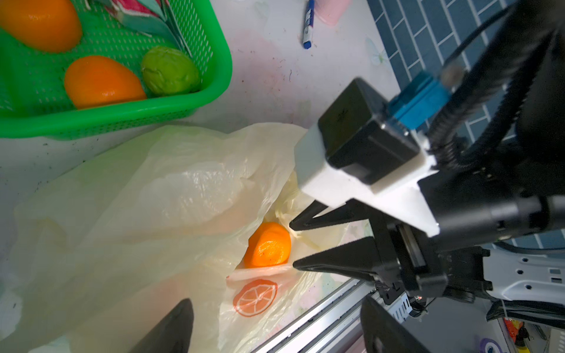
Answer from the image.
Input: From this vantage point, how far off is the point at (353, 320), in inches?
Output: 14.8
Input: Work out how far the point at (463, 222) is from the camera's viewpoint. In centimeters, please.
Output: 11.6
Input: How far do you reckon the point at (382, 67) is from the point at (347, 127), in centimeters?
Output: 64.5
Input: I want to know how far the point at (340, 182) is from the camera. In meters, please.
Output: 0.093
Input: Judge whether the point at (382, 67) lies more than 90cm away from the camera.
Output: no
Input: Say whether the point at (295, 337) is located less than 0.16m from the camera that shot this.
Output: no
